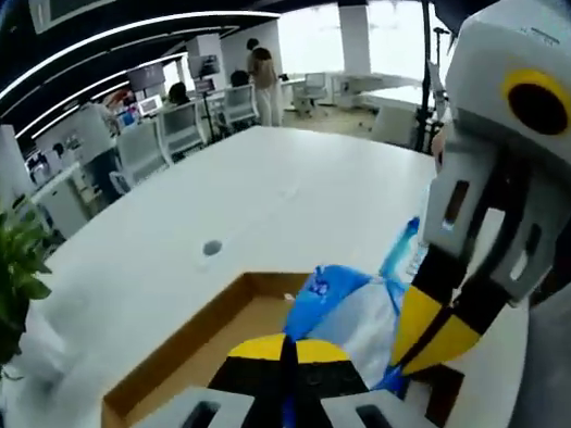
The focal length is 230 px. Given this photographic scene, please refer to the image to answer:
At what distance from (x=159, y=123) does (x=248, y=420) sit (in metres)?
2.216

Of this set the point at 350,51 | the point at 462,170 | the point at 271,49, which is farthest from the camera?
the point at 271,49

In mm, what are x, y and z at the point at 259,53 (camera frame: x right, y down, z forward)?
(-372, -2243, 2614)

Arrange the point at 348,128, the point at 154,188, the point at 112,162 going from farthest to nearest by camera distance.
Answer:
the point at 348,128 → the point at 112,162 → the point at 154,188

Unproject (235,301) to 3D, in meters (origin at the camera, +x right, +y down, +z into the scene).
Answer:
(-0.072, 0.124, 0.304)

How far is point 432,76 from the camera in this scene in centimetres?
63.5

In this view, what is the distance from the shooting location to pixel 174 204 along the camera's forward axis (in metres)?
0.607

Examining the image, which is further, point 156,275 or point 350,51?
point 350,51

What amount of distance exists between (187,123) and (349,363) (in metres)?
2.560

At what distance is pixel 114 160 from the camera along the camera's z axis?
1.850 meters

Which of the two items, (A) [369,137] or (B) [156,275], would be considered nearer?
(B) [156,275]

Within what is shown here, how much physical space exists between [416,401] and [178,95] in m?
2.499

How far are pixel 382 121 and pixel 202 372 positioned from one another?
233.7 cm

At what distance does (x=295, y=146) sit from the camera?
82.9cm

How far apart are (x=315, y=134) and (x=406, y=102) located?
1.380 m

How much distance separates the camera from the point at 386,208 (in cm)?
47.2

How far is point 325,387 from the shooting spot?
0.057 meters

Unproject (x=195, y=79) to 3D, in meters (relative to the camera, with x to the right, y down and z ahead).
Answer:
(-1.346, -2.022, 2.812)

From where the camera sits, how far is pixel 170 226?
52.2 centimetres

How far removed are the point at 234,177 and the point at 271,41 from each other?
544.7cm

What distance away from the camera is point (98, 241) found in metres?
0.518

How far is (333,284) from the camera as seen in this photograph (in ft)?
0.445

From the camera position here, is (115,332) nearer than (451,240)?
No
